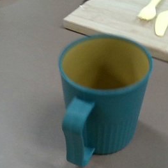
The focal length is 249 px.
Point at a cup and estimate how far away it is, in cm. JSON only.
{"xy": [105, 96], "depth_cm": 19.8}
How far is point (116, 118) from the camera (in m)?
0.220
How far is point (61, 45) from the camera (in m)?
0.400
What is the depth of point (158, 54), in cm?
36.9
